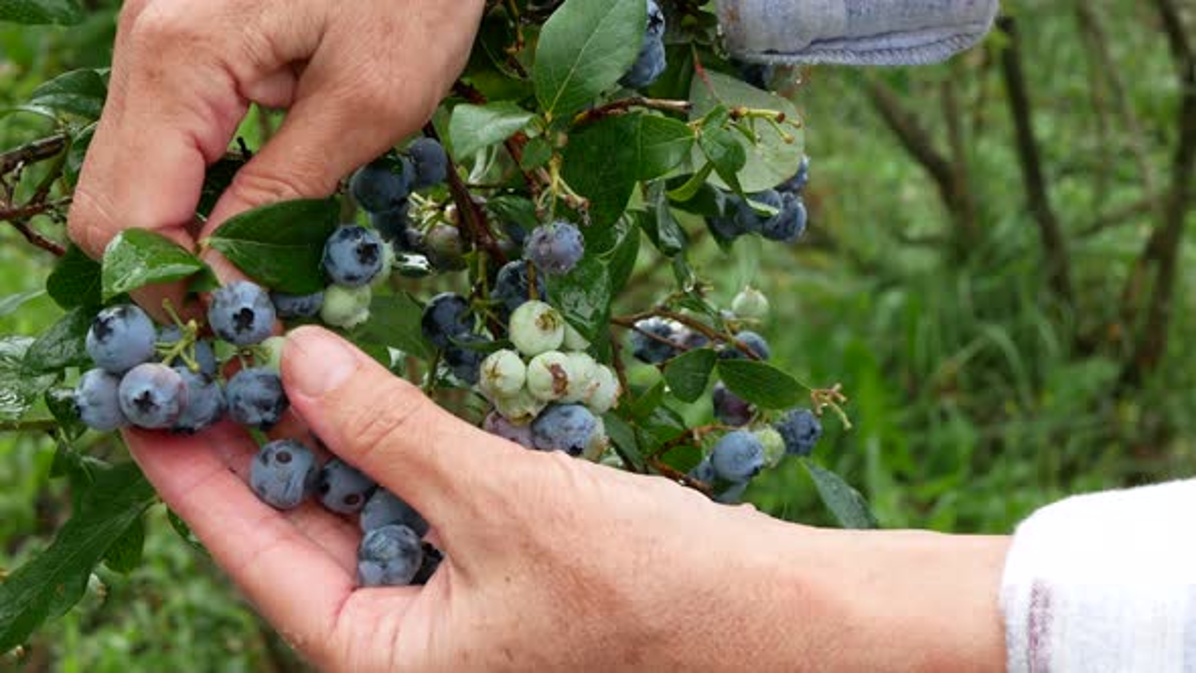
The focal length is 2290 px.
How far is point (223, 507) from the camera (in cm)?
55.5
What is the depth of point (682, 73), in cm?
60.7
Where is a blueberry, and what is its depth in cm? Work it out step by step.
Pixel: (122, 339)
Opposite edges: (88, 353), (153, 323)
Size in the image = √((153 − 88)² + (353 − 323)²) = 72 px
Actual size ≈ 1.6 cm
Depth = focal length × actual size ÷ size in the image = 2290 × 1.6 ÷ 72 = 50.9 cm
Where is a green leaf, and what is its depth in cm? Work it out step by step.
Pixel: (280, 244)
Opposite edges: (211, 246), (331, 234)
Size in the image = √((331 − 211)² + (246 − 234)²) = 121 px
Actual size ≈ 2.8 cm
Depth = focal length × actual size ÷ size in the image = 2290 × 2.8 ÷ 121 = 53.0 cm
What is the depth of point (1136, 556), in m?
0.54
